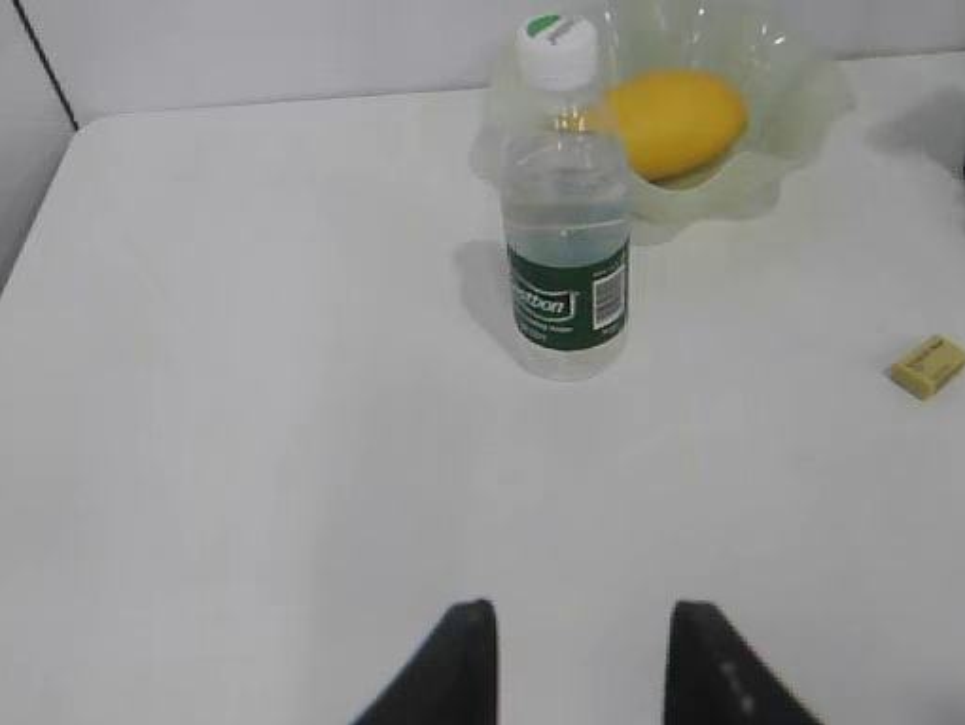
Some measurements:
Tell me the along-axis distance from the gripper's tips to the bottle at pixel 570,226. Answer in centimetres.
About 30.3 centimetres along the axis.
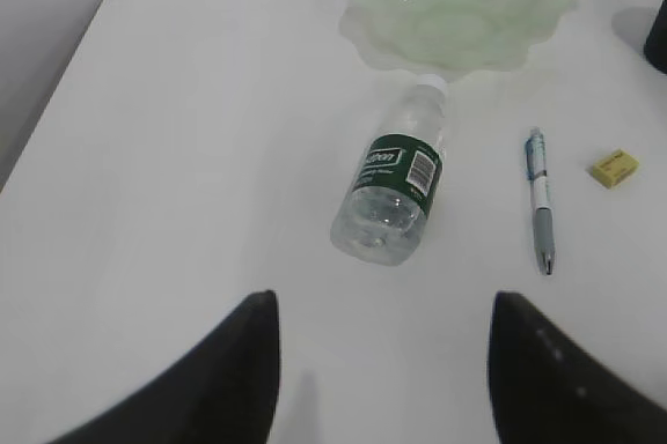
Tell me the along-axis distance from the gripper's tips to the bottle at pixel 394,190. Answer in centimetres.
About 24.9 centimetres along the axis.
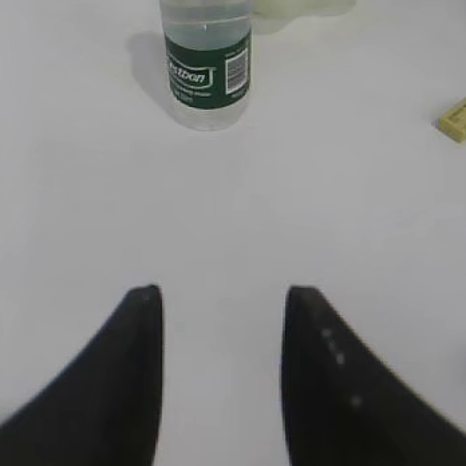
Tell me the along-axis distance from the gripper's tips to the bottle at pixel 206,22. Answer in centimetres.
About 30.3 centimetres along the axis.
